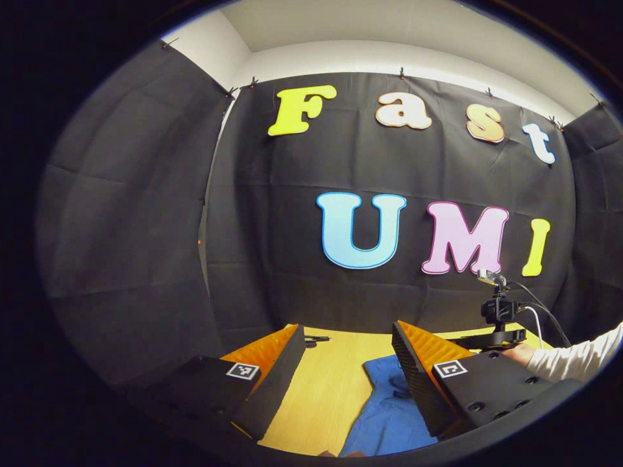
What's the depth of the spot at (433,221) in this frame? A rough figure will do. Don't use digits.
twenty-six inches

Estimate the camera's range to the spot at (397,103). A rough figure will do. Don't use digits.
twenty-six inches

Estimate the camera's range to the spot at (326,192). A rough figure will do. Don't use digits.
twenty-nine inches

Tell me if the spot at (444,95) is nearer to the camera than 52 inches. (yes/no)
yes

How far from the camera would you say the spot at (363,147) is? A rough figure will do. Don't use digits.
twenty-eight inches

Give me the range from the camera to the spot at (312,342). A rough figure will do. Don't use digits.
twenty-seven inches

If I'm looking through this camera, how far away is the spot at (195,219)? A rough figure will do. Don't use digits.
thirty inches

